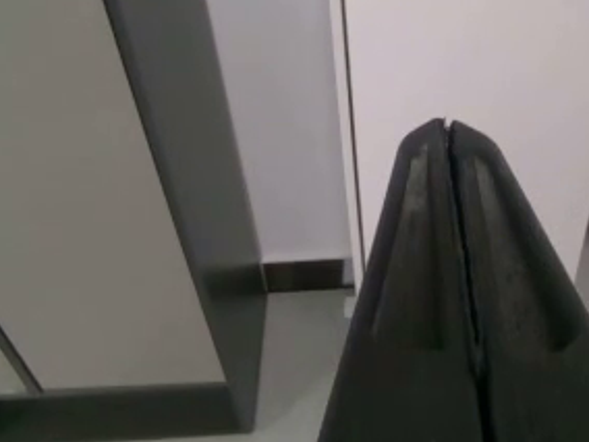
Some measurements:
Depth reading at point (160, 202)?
Point (160, 202) sits 75 centimeters from the camera.
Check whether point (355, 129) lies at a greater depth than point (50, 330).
no
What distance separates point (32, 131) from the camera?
The camera depth at point (32, 131) is 69 centimeters.
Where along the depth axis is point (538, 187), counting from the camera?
The camera sees point (538, 187) at a depth of 70 centimeters.
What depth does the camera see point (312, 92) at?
Point (312, 92) lies at roughly 98 centimeters from the camera.
